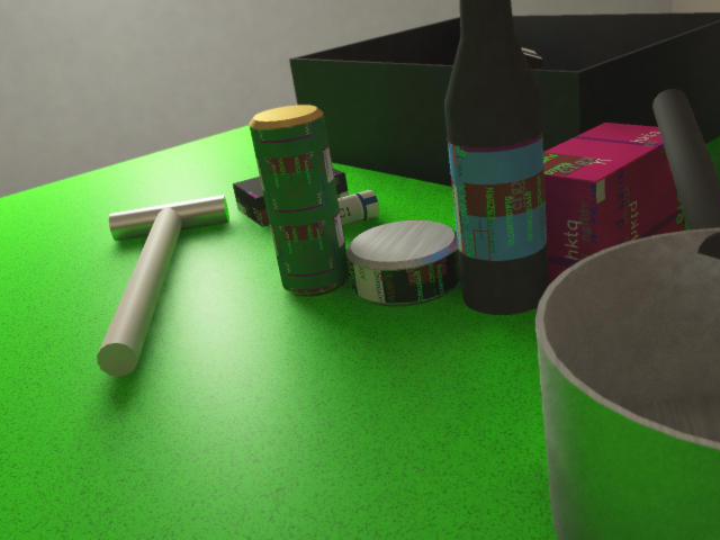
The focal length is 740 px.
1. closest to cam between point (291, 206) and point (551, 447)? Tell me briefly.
Of point (291, 206) and point (551, 447), the one in front from the camera's view is point (551, 447).
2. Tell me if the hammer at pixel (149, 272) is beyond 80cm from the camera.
No.
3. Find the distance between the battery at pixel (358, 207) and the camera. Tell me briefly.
From where the picture was taken, the battery at pixel (358, 207) is about 67.5cm away.
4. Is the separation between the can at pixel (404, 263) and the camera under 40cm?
No.
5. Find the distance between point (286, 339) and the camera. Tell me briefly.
Point (286, 339) is at a depth of 50.5cm.
